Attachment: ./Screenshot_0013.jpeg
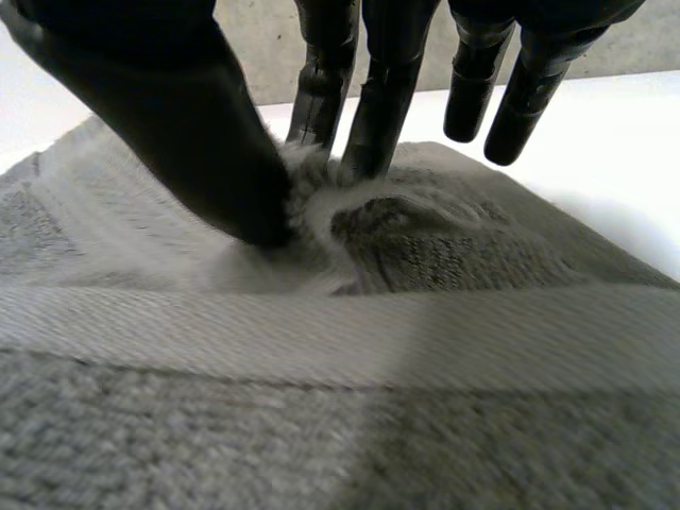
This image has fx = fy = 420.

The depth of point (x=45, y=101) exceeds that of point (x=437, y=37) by 16.2 cm.
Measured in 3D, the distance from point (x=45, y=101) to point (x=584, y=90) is 79.3 cm.
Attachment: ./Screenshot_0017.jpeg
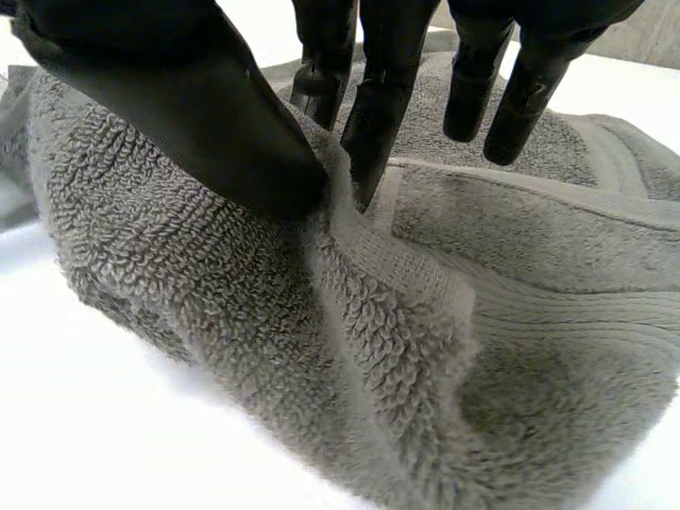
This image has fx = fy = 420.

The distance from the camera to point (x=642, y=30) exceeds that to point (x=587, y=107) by 12.1 cm.
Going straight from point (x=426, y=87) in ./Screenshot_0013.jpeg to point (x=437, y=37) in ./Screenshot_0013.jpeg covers 6.2 cm.
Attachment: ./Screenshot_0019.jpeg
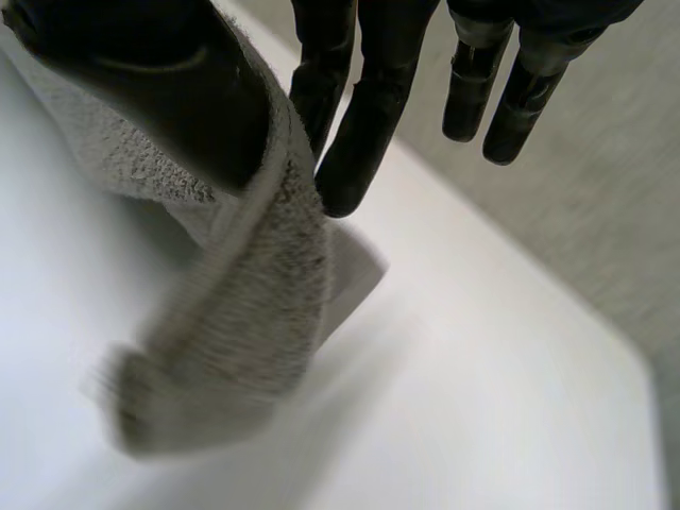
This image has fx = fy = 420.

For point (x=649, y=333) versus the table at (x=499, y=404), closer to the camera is the table at (x=499, y=404).
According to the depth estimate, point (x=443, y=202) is 67.0 cm from the camera.
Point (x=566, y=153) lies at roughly 61.3 cm from the camera.
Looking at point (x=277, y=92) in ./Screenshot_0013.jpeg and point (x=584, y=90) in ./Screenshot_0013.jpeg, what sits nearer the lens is point (x=584, y=90) in ./Screenshot_0013.jpeg.
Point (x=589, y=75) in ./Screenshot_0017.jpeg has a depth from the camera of 54.9 cm.
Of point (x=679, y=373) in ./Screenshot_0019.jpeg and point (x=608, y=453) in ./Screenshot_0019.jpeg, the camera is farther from point (x=679, y=373) in ./Screenshot_0019.jpeg.
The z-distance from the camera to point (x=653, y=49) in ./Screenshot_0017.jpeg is 57.8 cm.
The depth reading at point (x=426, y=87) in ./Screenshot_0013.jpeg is 56.7 cm.
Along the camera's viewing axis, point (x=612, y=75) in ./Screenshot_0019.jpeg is 55.7 cm out.
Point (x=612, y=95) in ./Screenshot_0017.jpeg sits 48.6 cm from the camera.
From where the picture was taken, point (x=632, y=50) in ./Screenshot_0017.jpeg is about 59.6 cm away.
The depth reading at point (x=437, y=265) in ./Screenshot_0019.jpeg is 52.5 cm.
